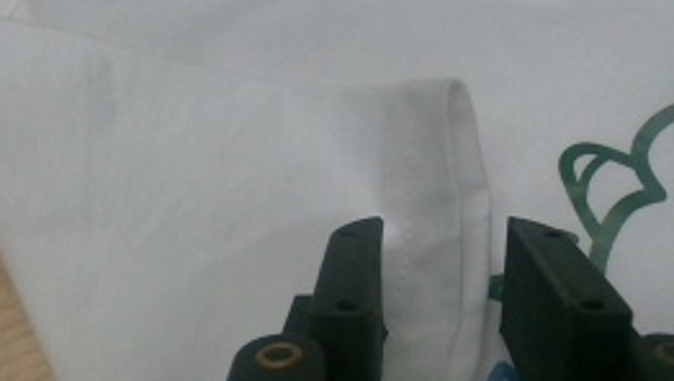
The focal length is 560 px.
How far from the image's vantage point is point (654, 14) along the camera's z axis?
0.140 m

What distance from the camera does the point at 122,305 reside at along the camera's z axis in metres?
0.098

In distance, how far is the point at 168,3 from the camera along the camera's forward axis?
0.482 ft

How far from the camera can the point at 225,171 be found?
4.23 inches

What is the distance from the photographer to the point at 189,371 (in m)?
0.092

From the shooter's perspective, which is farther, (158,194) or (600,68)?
(600,68)

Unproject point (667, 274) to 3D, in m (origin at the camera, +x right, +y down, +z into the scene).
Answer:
(0.071, 0.018, 0.112)

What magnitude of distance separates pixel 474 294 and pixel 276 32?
0.277 ft

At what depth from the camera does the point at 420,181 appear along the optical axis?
0.330 ft

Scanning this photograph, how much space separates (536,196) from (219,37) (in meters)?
0.085

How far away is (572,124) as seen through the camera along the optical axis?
128mm

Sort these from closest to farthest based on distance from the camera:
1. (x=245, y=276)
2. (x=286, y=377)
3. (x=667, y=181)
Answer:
(x=286, y=377), (x=245, y=276), (x=667, y=181)

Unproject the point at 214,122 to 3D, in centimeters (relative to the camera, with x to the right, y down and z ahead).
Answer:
(-2.4, -1.3, 11.4)

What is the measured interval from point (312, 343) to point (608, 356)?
0.124 feet

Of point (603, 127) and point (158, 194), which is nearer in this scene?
point (158, 194)

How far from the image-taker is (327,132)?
110mm

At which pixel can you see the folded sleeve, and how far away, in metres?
(433,145), 0.103 metres

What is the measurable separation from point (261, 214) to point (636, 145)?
0.287 ft
